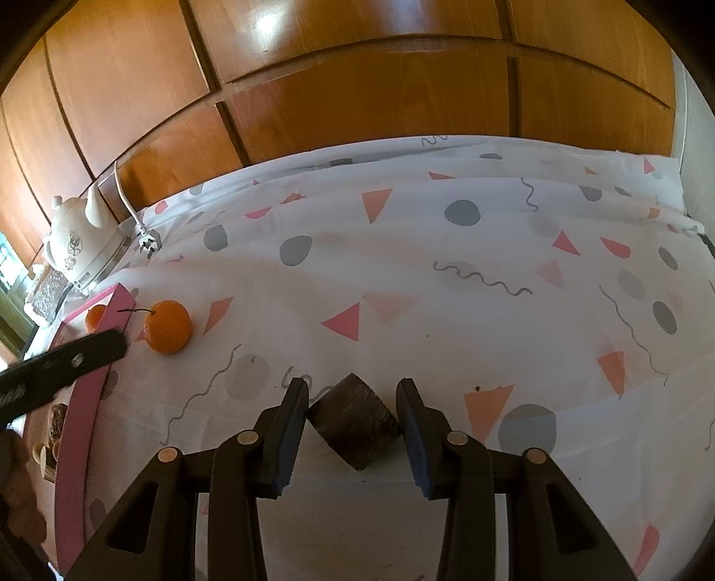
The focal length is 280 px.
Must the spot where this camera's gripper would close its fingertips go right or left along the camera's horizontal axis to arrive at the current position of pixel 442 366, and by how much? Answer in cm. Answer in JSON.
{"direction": "right", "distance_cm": 4.5}

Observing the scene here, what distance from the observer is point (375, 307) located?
0.166 meters

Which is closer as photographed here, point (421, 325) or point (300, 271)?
point (421, 325)

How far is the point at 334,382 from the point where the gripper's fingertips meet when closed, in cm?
1.5

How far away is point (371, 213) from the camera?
0.214 metres

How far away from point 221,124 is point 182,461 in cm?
41.3

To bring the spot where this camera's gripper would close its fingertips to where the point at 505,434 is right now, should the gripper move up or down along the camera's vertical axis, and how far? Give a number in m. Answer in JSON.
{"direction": "down", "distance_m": 0.020}

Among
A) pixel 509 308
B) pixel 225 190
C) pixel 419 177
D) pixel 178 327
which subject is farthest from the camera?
pixel 225 190

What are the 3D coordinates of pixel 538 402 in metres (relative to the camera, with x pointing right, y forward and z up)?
(0.091, 0.106, -0.045)

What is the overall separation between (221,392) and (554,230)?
0.269 m

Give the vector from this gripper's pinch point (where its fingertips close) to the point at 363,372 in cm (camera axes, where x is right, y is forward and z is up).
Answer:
(0.6, 1.1, 0.4)

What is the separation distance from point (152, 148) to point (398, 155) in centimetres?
40.2

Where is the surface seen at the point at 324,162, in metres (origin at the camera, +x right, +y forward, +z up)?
(-0.035, 0.318, 0.192)

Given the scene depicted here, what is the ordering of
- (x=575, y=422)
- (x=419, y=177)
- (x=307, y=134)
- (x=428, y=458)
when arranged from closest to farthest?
(x=428, y=458)
(x=575, y=422)
(x=419, y=177)
(x=307, y=134)

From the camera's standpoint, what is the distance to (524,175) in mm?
220

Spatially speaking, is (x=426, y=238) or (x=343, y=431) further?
(x=426, y=238)

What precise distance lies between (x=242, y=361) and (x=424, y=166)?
261 millimetres

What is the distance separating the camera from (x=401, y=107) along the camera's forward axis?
0.270 meters

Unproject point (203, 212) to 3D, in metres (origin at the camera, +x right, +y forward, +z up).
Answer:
(-0.211, 0.335, 0.141)

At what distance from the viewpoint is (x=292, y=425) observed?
0.088m

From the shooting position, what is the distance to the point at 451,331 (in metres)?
0.144

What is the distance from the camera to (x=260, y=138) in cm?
31.7

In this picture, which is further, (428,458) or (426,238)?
(426,238)

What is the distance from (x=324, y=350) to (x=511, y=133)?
0.360m

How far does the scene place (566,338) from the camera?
12.1 cm

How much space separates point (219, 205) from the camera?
1.069 ft

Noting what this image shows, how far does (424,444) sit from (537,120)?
0.402 m
